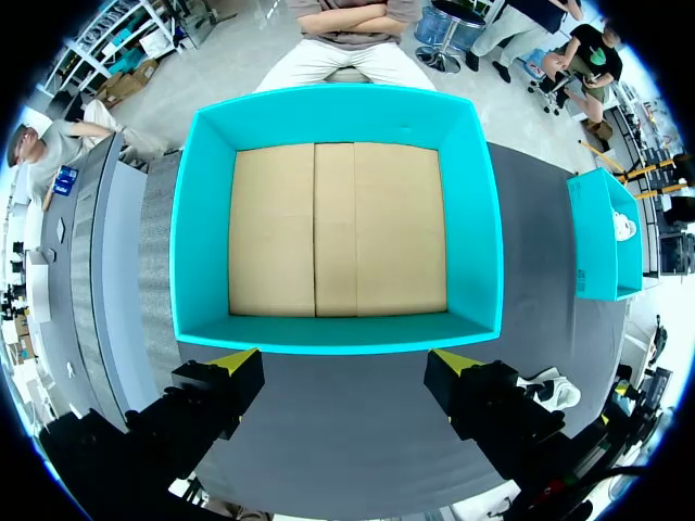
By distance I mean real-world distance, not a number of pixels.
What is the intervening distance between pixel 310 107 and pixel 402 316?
326mm

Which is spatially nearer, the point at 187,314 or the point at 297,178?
the point at 187,314

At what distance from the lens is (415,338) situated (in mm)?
223

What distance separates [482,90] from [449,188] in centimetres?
128.2

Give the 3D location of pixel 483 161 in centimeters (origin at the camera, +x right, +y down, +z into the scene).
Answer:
(16.2, -12.3, 21.3)

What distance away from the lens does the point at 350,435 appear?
34.4 centimetres

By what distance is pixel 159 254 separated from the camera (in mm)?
349

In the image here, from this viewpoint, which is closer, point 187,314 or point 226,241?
point 187,314

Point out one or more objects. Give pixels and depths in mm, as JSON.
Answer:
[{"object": "shoebox", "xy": [200, 217], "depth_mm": 259}]

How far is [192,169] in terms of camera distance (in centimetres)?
22.7

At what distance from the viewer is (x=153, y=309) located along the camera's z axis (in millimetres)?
348

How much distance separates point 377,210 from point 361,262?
84 mm

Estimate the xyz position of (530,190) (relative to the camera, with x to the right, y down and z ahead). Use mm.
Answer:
(393, -161, 351)

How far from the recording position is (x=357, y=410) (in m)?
0.345

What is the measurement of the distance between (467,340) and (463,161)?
0.232m

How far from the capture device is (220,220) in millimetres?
315

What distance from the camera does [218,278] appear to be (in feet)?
1.017
